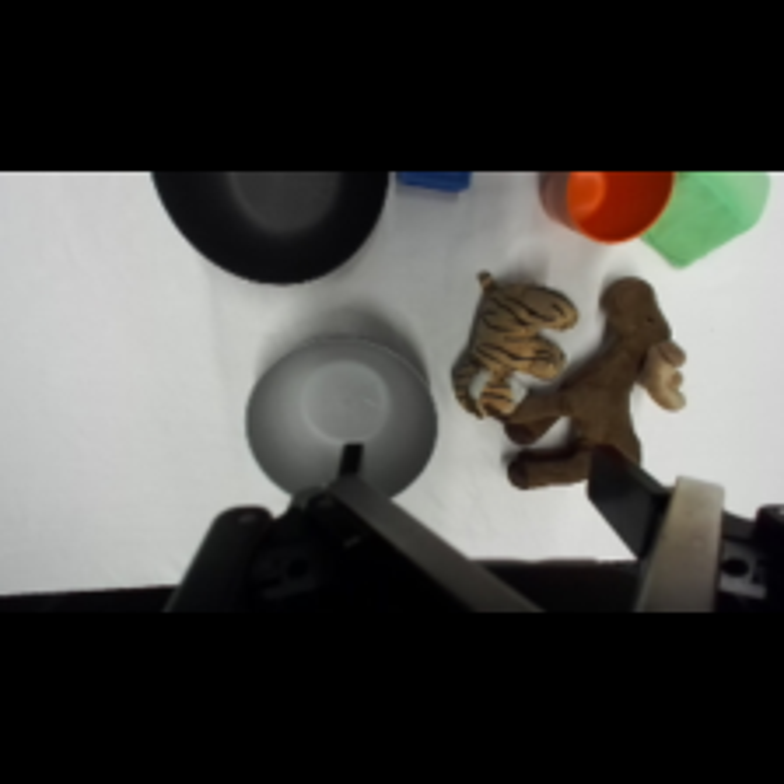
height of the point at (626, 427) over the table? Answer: 4.6 cm
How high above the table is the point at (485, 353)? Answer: 4.3 cm
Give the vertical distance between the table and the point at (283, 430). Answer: 2.1 cm
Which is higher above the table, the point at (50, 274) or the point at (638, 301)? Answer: The point at (638, 301)
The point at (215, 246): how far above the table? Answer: 4.5 cm
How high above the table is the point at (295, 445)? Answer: 1.9 cm
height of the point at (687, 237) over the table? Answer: 2.6 cm
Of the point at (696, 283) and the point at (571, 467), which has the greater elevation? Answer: The point at (571, 467)
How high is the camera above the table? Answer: 41.6 cm
